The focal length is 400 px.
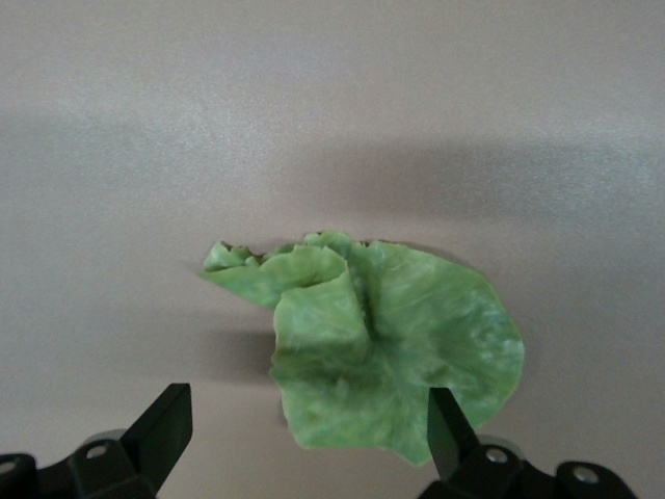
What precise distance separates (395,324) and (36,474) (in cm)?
12.9

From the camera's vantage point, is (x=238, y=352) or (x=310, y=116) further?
(x=238, y=352)

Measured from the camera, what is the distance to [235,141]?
170 mm

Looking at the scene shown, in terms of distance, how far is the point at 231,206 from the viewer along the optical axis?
0.576ft

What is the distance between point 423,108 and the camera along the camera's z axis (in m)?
0.164

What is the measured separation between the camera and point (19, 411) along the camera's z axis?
0.201 m

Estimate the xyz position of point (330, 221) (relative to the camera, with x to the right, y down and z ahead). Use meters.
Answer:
(-0.002, -0.014, 0.175)

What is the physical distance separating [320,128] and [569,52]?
10.3cm

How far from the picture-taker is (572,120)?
0.162 meters

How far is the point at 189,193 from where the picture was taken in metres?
0.175

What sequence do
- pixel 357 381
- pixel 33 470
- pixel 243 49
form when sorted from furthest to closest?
pixel 357 381, pixel 243 49, pixel 33 470

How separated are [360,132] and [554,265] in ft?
0.336

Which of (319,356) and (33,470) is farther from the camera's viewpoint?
(319,356)

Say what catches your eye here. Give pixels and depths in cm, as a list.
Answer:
- lettuce [384, 353]: 18.2 cm

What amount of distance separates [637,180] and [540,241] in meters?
0.045

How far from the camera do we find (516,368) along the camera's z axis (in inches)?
6.97

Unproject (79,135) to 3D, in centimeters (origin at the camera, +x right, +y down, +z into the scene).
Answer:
(-11.0, -5.1, 17.1)

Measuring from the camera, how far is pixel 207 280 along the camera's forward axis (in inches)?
7.10
